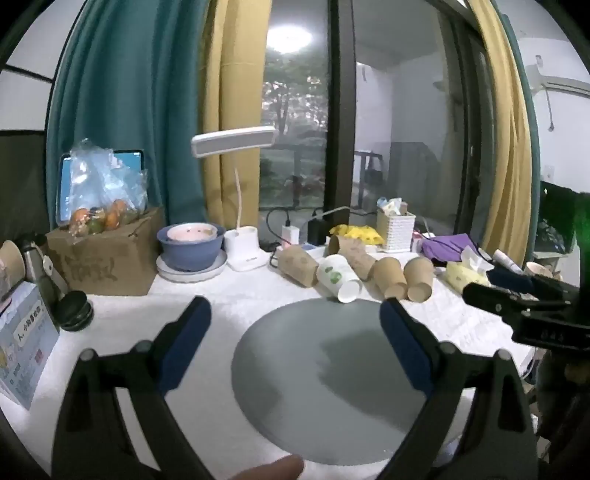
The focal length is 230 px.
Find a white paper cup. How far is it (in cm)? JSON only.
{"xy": [335, 274], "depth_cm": 41.3}
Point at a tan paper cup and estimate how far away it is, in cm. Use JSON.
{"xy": [388, 274], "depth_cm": 41.7}
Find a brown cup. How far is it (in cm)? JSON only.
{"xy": [419, 270], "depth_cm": 40.9}
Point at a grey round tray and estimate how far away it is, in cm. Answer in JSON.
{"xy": [320, 380], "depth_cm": 24.1}
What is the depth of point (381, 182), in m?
0.80
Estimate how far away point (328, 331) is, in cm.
33.4
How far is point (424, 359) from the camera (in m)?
0.06
